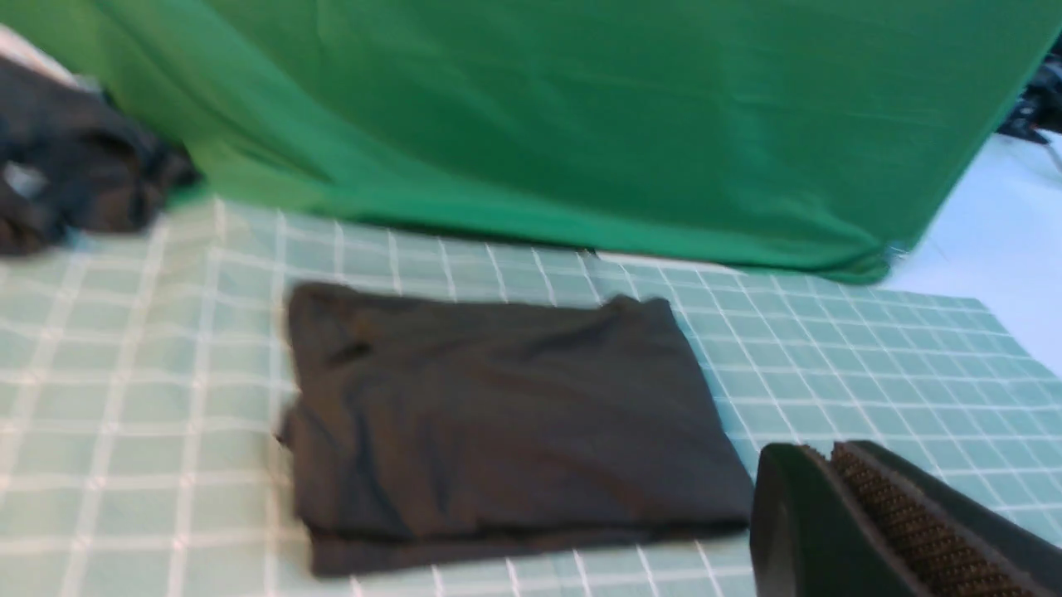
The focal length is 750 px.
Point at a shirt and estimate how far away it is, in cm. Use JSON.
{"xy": [498, 423], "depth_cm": 50.8}
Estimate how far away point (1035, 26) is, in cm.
71.9
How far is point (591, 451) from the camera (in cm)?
51.1
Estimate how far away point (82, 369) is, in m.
0.479
